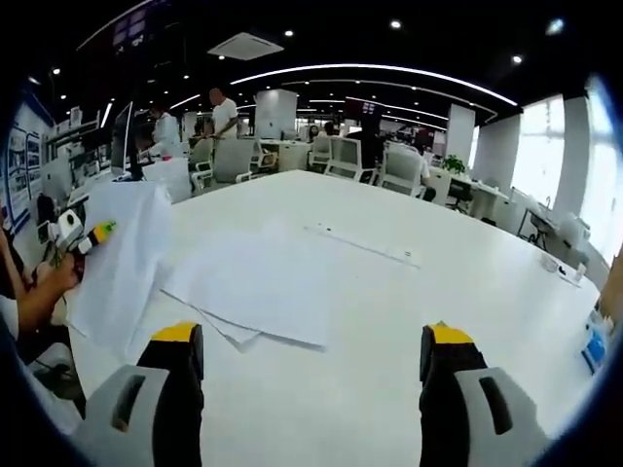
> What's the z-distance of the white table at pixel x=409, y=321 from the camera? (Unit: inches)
About 10.3in
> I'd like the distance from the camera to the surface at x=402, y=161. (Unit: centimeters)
About 207.6cm
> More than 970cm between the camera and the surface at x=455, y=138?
No
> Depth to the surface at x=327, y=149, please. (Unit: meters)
About 3.487m
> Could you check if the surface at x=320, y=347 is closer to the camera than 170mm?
No
